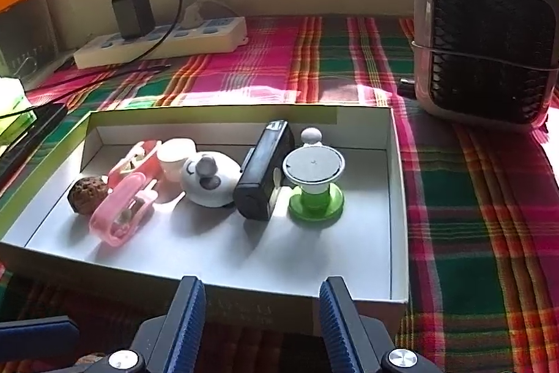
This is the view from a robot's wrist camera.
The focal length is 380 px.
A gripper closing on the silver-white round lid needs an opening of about 3cm.
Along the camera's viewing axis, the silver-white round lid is 21cm out.
